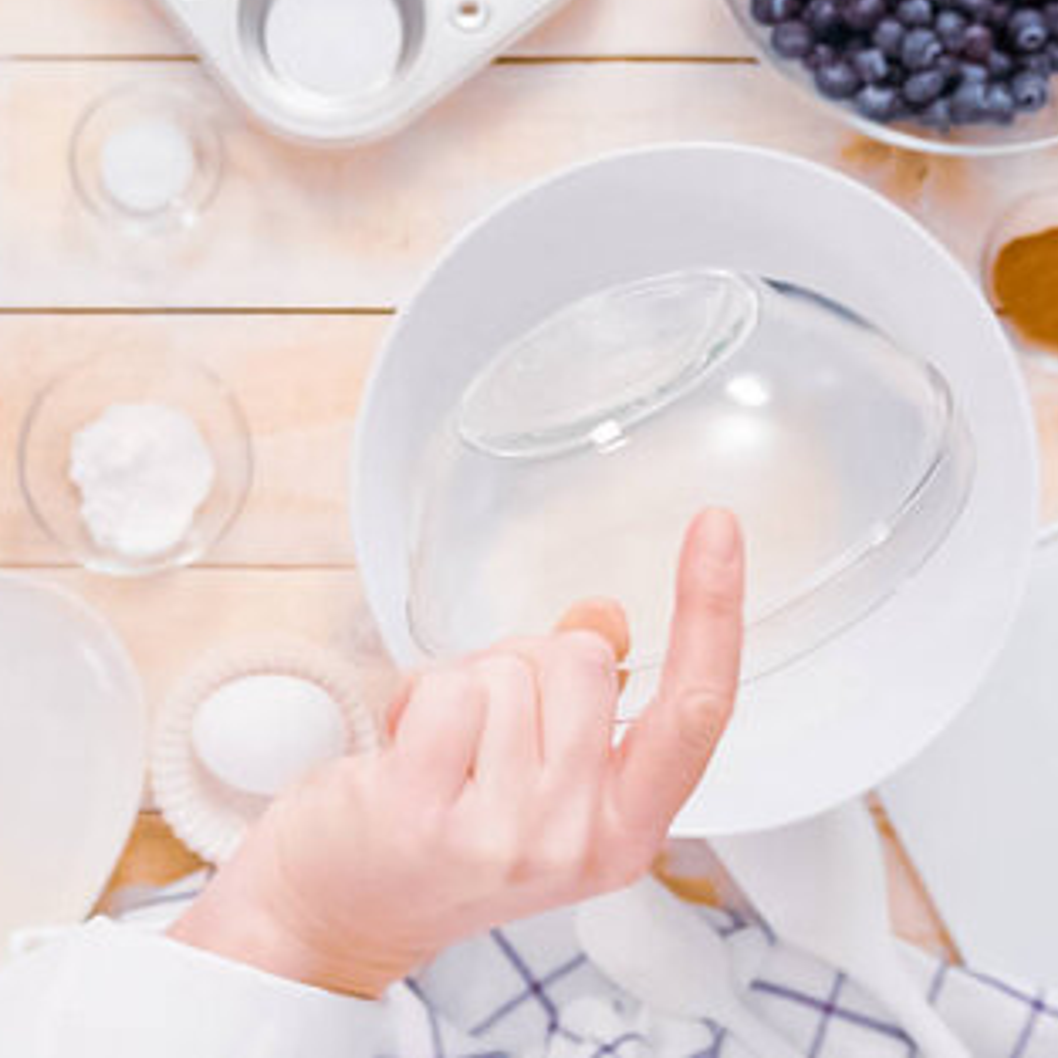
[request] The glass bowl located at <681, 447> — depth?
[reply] About 79.0 centimetres
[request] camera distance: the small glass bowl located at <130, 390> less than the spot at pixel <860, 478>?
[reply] No
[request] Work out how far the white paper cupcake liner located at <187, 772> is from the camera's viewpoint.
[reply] About 95.5 centimetres
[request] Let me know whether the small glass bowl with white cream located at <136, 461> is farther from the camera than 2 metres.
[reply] No
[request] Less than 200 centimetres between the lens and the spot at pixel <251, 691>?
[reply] Yes
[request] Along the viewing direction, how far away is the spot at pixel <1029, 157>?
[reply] About 98.0 centimetres
